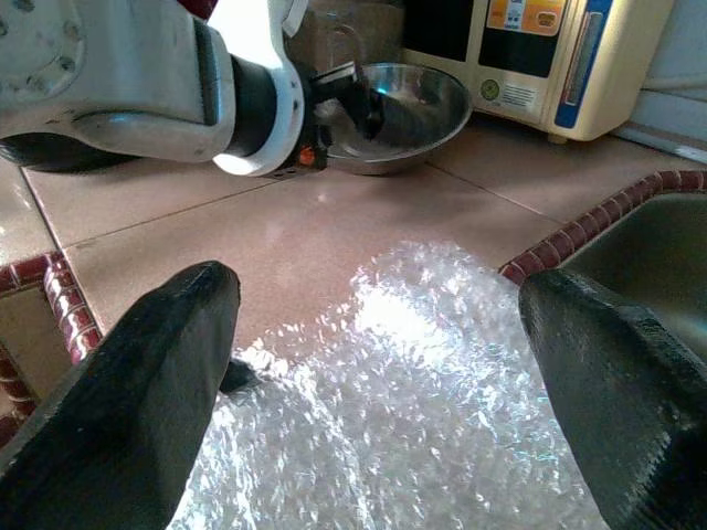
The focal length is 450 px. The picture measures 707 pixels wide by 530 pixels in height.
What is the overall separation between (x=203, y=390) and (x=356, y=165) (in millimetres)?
288

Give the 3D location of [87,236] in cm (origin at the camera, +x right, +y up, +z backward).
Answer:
(-17.8, 1.4, -29.5)

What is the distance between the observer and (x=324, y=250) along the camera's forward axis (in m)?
0.275

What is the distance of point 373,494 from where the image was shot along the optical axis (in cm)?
12.8

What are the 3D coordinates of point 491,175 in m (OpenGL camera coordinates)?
(0.112, 0.068, -0.361)

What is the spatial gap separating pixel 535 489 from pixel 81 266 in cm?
26.8

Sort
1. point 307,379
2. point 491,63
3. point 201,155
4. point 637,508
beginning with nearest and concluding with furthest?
point 637,508 < point 307,379 < point 201,155 < point 491,63

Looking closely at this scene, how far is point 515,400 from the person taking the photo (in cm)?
14.4

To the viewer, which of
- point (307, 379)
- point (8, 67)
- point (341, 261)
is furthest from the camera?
point (341, 261)

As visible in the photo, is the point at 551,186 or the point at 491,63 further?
the point at 491,63

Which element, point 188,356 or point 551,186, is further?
point 551,186

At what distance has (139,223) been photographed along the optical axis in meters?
0.308

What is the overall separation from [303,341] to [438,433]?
0.244ft

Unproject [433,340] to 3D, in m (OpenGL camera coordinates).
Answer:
(0.030, -0.031, -0.168)

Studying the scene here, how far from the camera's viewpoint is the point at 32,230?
0.995 ft

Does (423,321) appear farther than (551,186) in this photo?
No

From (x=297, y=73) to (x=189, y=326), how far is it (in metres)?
0.187

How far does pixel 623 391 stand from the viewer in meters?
0.066

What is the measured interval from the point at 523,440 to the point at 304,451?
0.068 meters

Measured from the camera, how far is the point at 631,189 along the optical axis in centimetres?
33.4

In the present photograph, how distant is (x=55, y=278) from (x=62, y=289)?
0.012 metres

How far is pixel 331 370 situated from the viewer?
166 mm

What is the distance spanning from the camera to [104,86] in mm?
144
